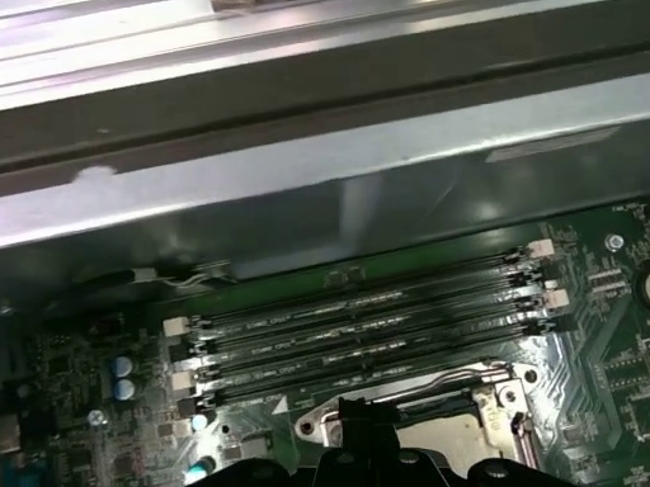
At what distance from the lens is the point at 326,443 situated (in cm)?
20.6

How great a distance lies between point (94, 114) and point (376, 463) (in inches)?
3.66

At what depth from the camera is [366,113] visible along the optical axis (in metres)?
0.07

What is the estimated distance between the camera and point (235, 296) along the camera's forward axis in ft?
0.71

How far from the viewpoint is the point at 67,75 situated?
24.6cm

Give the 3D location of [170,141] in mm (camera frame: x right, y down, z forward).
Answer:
(-21, -14, 69)

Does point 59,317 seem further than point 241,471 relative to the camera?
Yes

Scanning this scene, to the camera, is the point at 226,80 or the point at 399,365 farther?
the point at 399,365

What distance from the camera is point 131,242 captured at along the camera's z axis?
14.1 cm

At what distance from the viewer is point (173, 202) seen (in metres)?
0.07

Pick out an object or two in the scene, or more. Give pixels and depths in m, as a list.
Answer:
- cpu (441, 435): 0.198 m

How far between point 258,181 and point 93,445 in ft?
0.61

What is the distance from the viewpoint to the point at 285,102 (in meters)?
0.07

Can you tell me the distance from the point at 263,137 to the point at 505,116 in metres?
0.03

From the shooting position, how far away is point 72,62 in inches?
9.71

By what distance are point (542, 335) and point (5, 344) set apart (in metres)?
0.20

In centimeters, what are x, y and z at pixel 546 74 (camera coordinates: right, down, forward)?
(3.2, -2.4, 7.1)

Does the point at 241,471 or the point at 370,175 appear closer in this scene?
the point at 370,175
